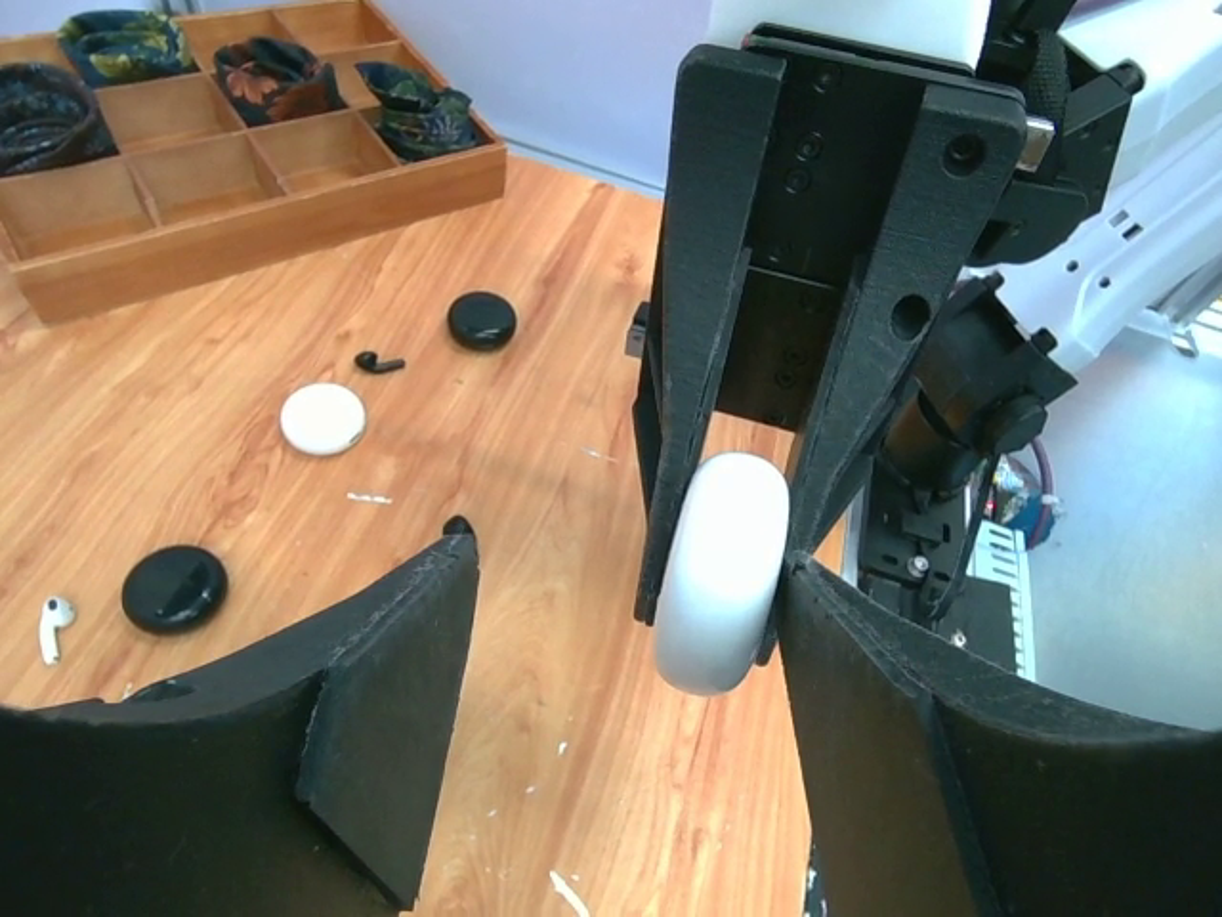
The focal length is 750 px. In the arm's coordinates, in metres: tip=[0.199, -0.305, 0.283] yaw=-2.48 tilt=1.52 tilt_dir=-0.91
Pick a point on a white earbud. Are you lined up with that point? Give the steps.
White earbud: pixel (58, 610)
Spot straight below the gripper: (545, 828)
Offset right in the picture ≈ -0.253 m
Offset up in the picture ≈ 0.082 m
Picture right, in the arm's axes = (cos(yaw), sin(yaw)) = (cos(-2.48), sin(-2.48)) = (-0.789, -0.614)
Picture up, in the arm's axes = (-sin(yaw), cos(yaw)) = (0.614, -0.789)
Move = offset right × picture right + offset up × picture up = -0.253 × (-0.789, -0.614) + 0.082 × (0.614, -0.789) = (0.250, 0.091) m
Target = tip + move = (0.199, -0.305) + (0.250, 0.091) = (0.449, -0.214) m
Distance to move = √(0.250² + 0.091²) = 0.266 m
Lined up (within 0.02 m)? 0.266 ≥ 0.02, so no
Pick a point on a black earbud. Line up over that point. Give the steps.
Black earbud: pixel (367, 362)
Spot straight below the gripper: (545, 828)
Offset right in the picture ≈ -0.145 m
Offset up in the picture ≈ 0.276 m
Picture right, in the arm's axes = (cos(yaw), sin(yaw)) = (cos(-2.48), sin(-2.48)) = (-0.789, -0.614)
Picture up, in the arm's axes = (-sin(yaw), cos(yaw)) = (0.614, -0.789)
Move = offset right × picture right + offset up × picture up = -0.145 × (-0.789, -0.614) + 0.276 × (0.614, -0.789) = (0.284, -0.129) m
Target = tip + move = (0.199, -0.305) + (0.284, -0.129) = (0.483, -0.434) m
Distance to move = √(0.284² + (-0.129)²) = 0.312 m
Lined up before the move (within 0.02 m)? 0.312 ≥ 0.02, so no
